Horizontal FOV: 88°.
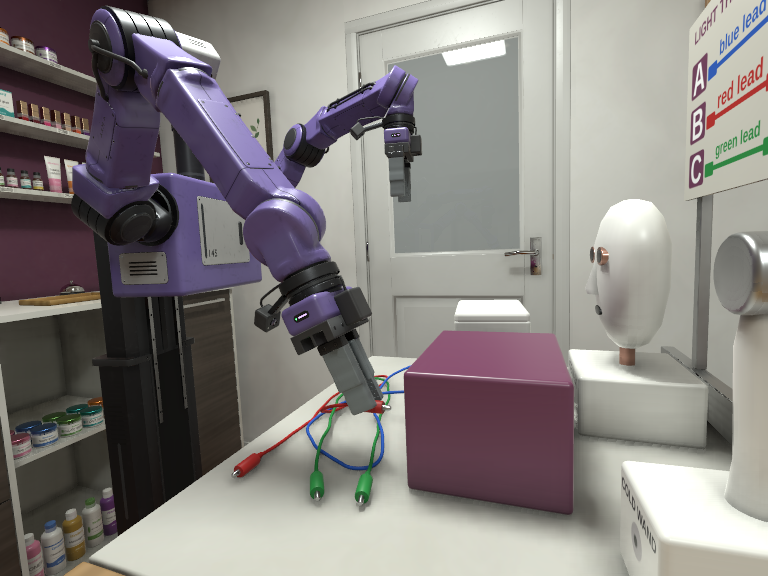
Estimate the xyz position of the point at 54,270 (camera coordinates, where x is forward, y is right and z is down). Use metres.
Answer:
(1.678, -1.391, -0.074)

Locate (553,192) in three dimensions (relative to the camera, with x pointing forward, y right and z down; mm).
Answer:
(1544, 659, -371)

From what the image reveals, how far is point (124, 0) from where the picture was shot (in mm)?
1975

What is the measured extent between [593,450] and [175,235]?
781 millimetres

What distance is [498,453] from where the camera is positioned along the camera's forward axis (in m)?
0.358

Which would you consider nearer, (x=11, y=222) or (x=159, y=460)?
(x=159, y=460)

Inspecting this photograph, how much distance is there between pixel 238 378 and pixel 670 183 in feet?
6.529

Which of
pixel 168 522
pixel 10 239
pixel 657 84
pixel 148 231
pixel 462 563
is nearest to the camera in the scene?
pixel 462 563

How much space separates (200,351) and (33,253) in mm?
754

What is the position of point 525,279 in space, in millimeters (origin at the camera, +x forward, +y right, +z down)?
(1606, 572, -34)

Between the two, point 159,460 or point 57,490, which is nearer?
point 159,460

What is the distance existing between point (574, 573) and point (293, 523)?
0.743ft

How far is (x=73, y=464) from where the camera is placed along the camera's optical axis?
1727mm

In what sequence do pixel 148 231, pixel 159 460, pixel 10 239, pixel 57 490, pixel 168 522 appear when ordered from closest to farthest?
pixel 168 522
pixel 148 231
pixel 159 460
pixel 10 239
pixel 57 490

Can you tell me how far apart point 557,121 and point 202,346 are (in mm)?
1720

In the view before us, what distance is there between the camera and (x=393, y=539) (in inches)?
12.86

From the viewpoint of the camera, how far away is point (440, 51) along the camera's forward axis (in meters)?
1.636

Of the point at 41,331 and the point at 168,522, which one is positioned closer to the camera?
the point at 168,522

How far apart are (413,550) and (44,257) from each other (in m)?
1.980

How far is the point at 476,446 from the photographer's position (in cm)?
36.4

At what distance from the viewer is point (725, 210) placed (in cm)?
134.8

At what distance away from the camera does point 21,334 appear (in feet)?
5.094

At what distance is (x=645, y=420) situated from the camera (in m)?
0.459
